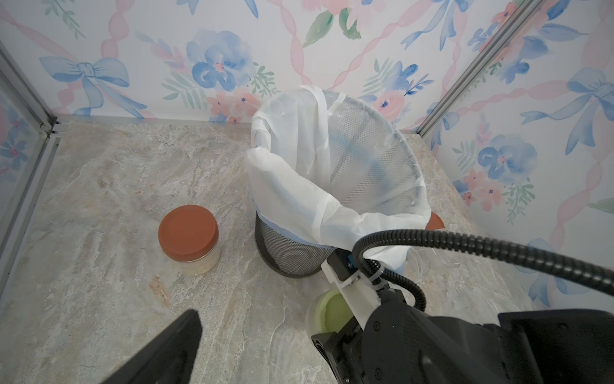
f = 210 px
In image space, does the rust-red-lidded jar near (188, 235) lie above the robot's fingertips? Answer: Yes.
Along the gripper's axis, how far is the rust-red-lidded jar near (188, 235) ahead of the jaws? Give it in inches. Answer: 8.0 inches.
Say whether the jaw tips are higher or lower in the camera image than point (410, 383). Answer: Higher.
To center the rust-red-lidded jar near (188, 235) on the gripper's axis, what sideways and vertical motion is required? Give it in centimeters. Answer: 17.2 centimeters left, then 10.8 centimeters down.
